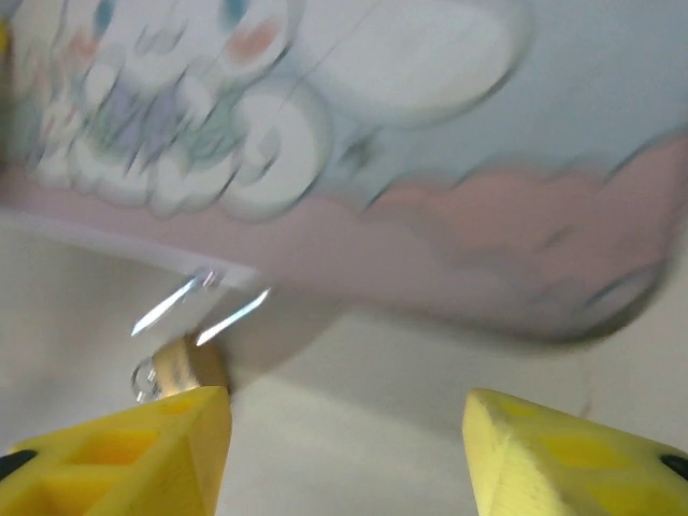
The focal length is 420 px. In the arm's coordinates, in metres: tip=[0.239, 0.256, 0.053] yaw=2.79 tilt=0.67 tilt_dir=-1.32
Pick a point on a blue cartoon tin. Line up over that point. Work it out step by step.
Blue cartoon tin: pixel (450, 140)
Where the gripper would land: (402, 375)
Gap right in the picture ≈ 0.029 m
Gap up in the picture ≈ 0.047 m
Picture right, in the arm's axes = (cos(yaw), sin(yaw)) = (cos(2.79), sin(2.79)) = (-0.939, 0.344)
Picture up, in the arm's axes = (-sin(yaw), cos(yaw)) = (-0.344, -0.939)
Move = gap right · picture right + gap up · picture up = 0.029 · (-0.939, 0.344) + 0.047 · (-0.344, -0.939) = (-0.043, -0.034) m
New position = tip + move = (0.239, 0.256) + (-0.043, -0.034) = (0.196, 0.222) m
Length of the move = √((-0.043)² + (-0.034)²) = 0.055 m
Lined up before moving (within 0.02 m)? 0.055 ≥ 0.02, so no
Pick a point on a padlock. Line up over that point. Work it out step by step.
Padlock: pixel (190, 363)
Where the gripper would land: (402, 375)
Gap right in the picture ≈ -0.076 m
Gap up in the picture ≈ 0.000 m
Picture right, in the arm's axes = (cos(yaw), sin(yaw)) = (cos(2.79), sin(2.79)) = (-0.939, 0.344)
Picture up, in the arm's axes = (-sin(yaw), cos(yaw)) = (-0.344, -0.939)
Move = gap right · picture right + gap up · picture up = -0.076 · (-0.939, 0.344) + 0.000 · (-0.344, -0.939) = (0.071, -0.026) m
New position = tip + move = (0.239, 0.256) + (0.071, -0.026) = (0.310, 0.230) m
Length of the move = √(0.071² + (-0.026)²) = 0.076 m
Lined up before moving (within 0.02 m)? 0.076 ≥ 0.02, so no
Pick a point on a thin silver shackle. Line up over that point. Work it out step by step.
Thin silver shackle: pixel (200, 304)
Where the gripper would land: (402, 375)
Gap right in the picture ≈ -0.082 m
Gap up in the picture ≈ 0.020 m
Picture right, in the arm's axes = (cos(yaw), sin(yaw)) = (cos(2.79), sin(2.79)) = (-0.939, 0.344)
Picture up, in the arm's axes = (-sin(yaw), cos(yaw)) = (-0.344, -0.939)
Move = gap right · picture right + gap up · picture up = -0.082 · (-0.939, 0.344) + 0.020 · (-0.344, -0.939) = (0.070, -0.047) m
New position = tip + move = (0.239, 0.256) + (0.070, -0.047) = (0.309, 0.209) m
Length of the move = √(0.070² + (-0.047)²) = 0.084 m
Lined up before moving (within 0.02 m)? 0.084 ≥ 0.02, so no
